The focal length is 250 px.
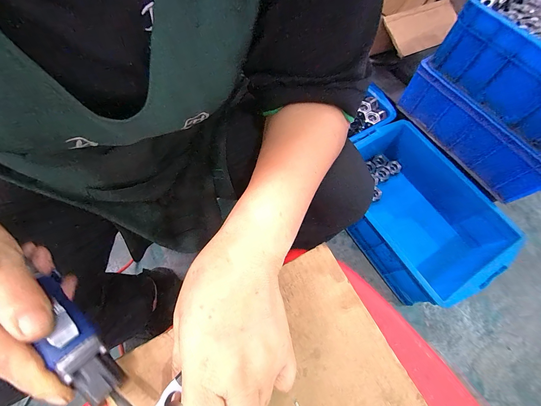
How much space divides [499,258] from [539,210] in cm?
39.7

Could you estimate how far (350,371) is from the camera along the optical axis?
185 millimetres

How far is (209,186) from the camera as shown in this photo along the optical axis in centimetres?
38.8

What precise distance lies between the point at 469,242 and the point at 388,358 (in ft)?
2.322

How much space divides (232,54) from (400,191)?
75.3 centimetres

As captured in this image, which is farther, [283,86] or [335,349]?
[283,86]

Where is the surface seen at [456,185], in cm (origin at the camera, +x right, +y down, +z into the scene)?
(52.6, -5.0, 69.5)

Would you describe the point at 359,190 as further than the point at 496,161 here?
No

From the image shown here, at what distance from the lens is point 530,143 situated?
0.537 metres

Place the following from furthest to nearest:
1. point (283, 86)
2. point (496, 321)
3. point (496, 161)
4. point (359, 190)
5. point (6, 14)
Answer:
point (496, 321) > point (496, 161) > point (359, 190) > point (283, 86) > point (6, 14)

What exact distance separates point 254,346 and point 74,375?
0.371 ft

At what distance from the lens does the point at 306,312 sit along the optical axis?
0.654ft

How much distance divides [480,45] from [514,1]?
15.1 cm

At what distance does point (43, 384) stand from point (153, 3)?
238mm

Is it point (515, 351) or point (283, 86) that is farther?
point (515, 351)

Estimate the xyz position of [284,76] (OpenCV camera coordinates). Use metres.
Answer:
(0.014, -0.130, 0.252)

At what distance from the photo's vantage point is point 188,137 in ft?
1.065

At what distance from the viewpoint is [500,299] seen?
0.691 meters

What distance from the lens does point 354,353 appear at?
0.621 ft

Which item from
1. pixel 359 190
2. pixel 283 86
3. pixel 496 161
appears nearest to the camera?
pixel 283 86

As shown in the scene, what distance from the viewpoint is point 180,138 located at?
0.320 metres

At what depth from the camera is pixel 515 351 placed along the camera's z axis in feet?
2.104

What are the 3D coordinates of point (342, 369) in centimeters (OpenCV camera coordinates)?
(5.4, 12.5, 18.5)
